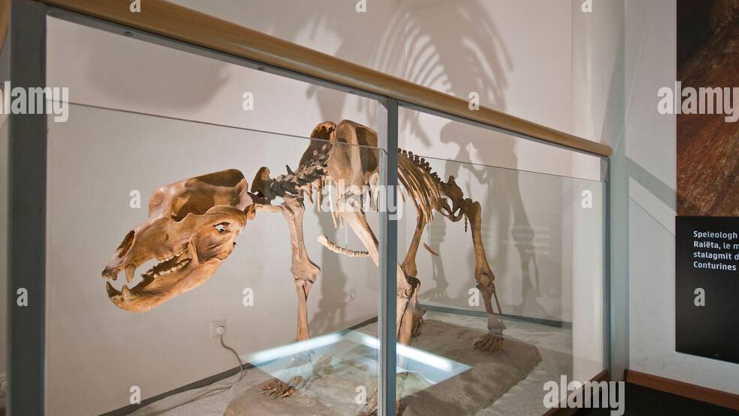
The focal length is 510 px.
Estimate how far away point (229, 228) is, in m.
1.373
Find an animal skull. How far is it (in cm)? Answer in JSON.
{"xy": [180, 238], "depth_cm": 130.7}
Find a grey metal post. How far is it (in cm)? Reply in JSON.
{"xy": [25, 272], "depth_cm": 93.1}
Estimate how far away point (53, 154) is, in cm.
95.8
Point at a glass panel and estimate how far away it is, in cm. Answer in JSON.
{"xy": [170, 310], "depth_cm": 122.4}
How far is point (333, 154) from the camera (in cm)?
149.0
